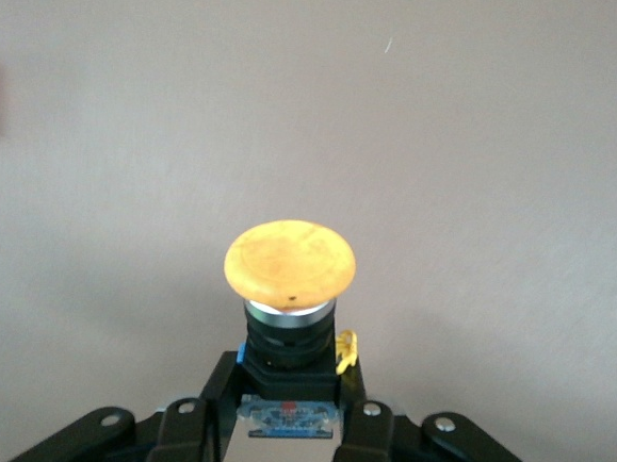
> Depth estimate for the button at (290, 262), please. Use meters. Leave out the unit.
0.115
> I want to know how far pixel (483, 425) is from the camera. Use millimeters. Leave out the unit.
226
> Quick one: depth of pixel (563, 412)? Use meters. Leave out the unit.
0.220
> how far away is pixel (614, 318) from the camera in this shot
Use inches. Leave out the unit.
8.7
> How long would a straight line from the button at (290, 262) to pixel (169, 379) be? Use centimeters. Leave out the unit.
18.7
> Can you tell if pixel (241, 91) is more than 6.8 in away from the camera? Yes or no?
Yes
